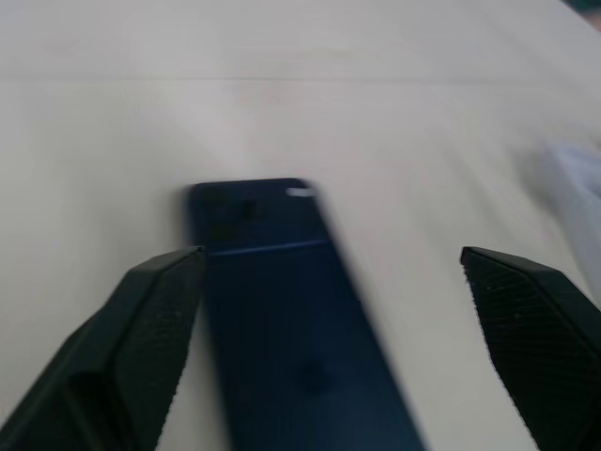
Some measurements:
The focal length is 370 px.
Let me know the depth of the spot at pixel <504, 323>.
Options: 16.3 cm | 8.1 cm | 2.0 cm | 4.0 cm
8.1 cm
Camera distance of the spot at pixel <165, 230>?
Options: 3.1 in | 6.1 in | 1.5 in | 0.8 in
6.1 in
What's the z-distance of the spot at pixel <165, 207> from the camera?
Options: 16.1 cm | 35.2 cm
16.1 cm
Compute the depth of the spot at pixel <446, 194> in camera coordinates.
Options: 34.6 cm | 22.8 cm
22.8 cm
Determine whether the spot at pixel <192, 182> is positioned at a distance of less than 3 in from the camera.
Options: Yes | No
No
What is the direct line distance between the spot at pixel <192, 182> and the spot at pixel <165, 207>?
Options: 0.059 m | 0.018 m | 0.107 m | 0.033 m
0.018 m
